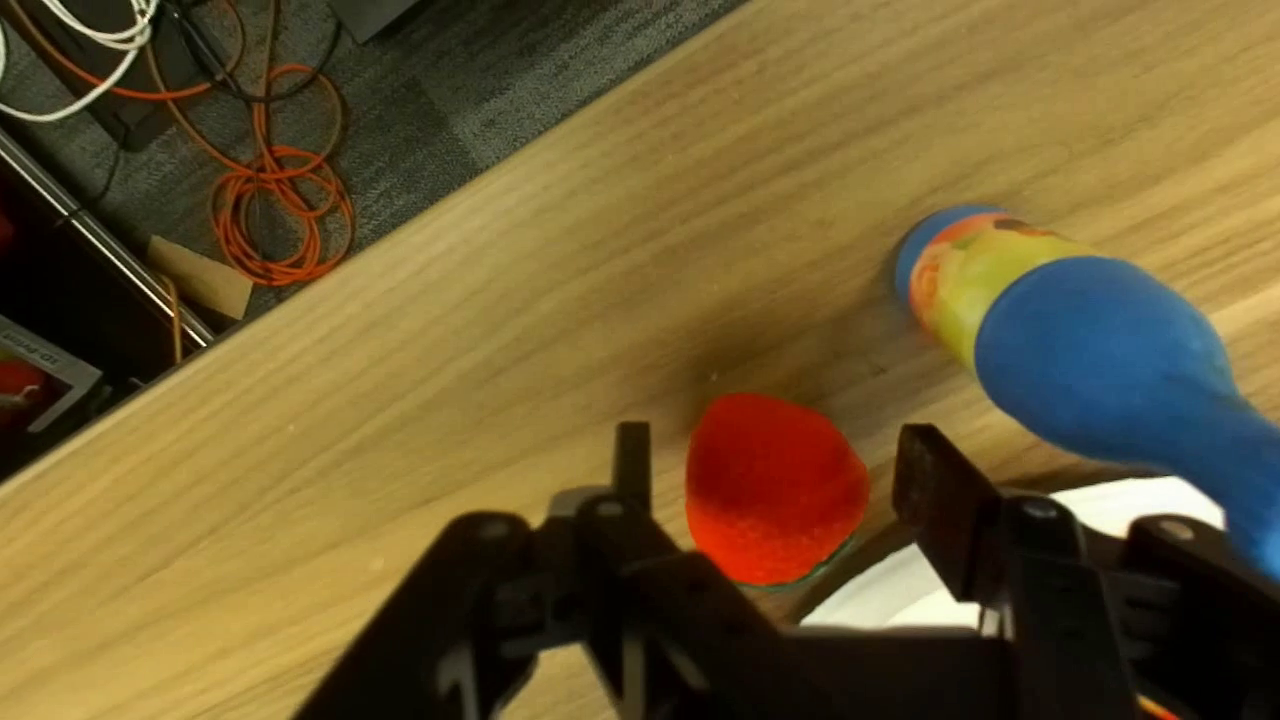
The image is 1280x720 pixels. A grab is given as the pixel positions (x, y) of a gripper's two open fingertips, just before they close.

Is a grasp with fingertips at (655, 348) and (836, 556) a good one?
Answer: Yes

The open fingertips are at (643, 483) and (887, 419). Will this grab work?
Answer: No

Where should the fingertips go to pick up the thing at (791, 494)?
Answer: [[612, 439], [913, 462]]

